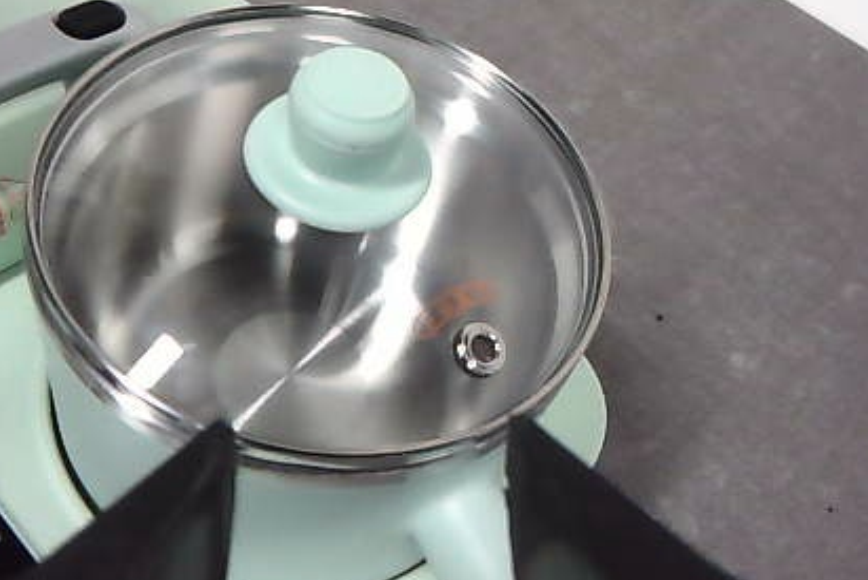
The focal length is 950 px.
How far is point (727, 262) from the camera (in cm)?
47.2
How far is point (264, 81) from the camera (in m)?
0.310
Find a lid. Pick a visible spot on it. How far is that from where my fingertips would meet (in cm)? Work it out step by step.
Where the fingertips would meet: at (376, 451), depth ≈ 12.3 cm
Lid: at (302, 311), depth ≈ 31.6 cm
Forward = object depth - fingertip depth = 31.6 - 12.3 = 19.3 cm
Right of the fingertips ≈ -2.3 cm
Down from the fingertips ≈ 0.0 cm
Distance = √(forward² + right² + down²) = √(19.3² + (-2.3)² + 0.0²) = 19.4 cm
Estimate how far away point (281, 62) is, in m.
0.308
